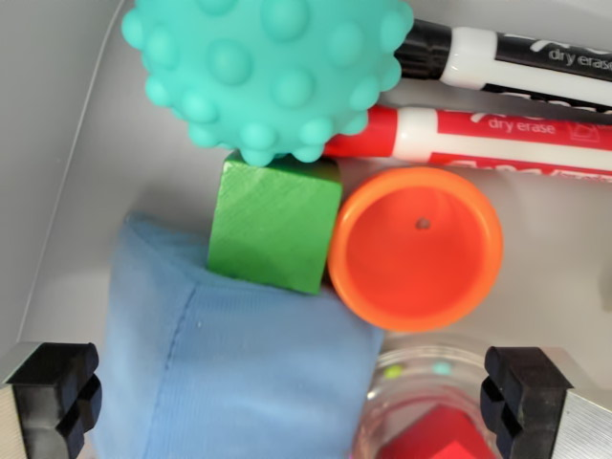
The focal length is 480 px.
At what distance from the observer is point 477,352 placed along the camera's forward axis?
183mm

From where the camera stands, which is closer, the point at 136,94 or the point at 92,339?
the point at 136,94

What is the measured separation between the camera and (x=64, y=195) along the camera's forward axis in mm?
165

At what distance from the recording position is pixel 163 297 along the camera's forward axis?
0.131 meters

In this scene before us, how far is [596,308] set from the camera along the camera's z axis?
184 millimetres

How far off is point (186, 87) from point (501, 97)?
10.7 centimetres

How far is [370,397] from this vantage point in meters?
0.177

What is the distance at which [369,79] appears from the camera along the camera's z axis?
11.1 centimetres

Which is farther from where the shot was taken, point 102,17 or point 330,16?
point 102,17

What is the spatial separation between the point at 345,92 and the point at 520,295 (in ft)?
0.379

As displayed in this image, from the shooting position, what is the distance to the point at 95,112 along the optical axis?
0.518 ft

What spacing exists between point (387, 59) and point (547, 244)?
0.101m

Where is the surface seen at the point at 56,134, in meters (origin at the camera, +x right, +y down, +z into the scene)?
(-0.080, -0.030, 0.153)

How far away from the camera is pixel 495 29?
0.512ft

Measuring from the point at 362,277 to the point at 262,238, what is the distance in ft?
0.127

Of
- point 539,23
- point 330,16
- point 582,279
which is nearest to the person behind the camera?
point 330,16

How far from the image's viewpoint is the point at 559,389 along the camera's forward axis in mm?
90

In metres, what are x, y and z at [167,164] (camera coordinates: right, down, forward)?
(-0.050, -0.023, 0.166)

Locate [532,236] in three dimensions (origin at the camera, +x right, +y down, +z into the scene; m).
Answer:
(0.079, 0.002, 0.176)

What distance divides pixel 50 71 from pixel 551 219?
0.558 feet

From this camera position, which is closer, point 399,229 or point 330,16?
point 330,16

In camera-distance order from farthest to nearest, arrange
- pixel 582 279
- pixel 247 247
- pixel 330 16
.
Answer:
pixel 582 279 > pixel 247 247 > pixel 330 16

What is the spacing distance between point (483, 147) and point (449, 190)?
23 mm
